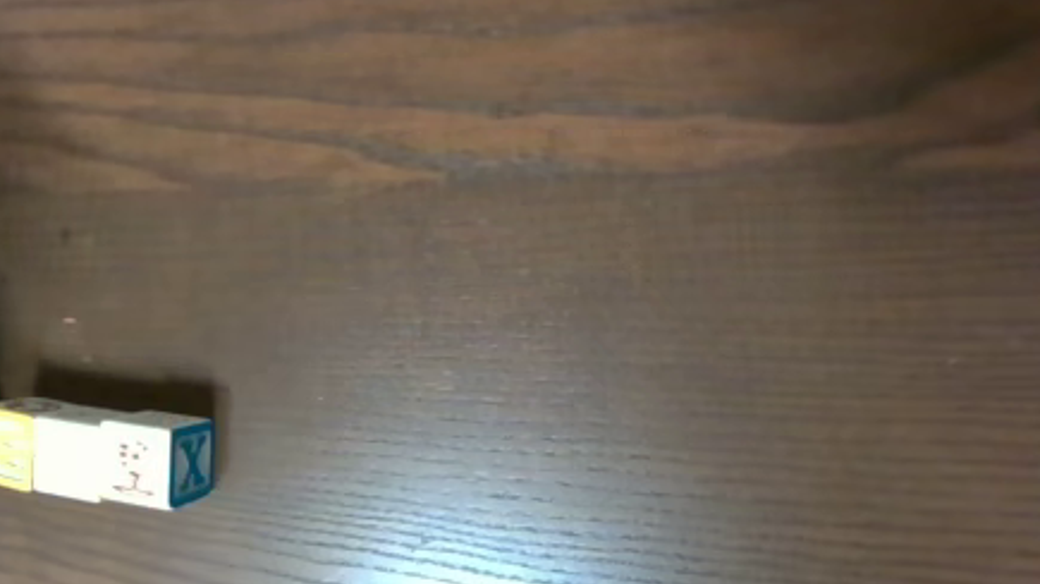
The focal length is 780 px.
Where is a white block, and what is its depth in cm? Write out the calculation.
Position in the image: (158, 443)
Opposite edges: (104, 460), (211, 460)
Apparent size = 211 - 104 = 107 px
True size ~ 3.9 cm
Distance = focal length * true size / apparent size = 780 * 3.9 / 107 = 28.4 cm
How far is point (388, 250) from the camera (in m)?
0.275
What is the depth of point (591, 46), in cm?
24.7
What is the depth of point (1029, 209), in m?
0.216
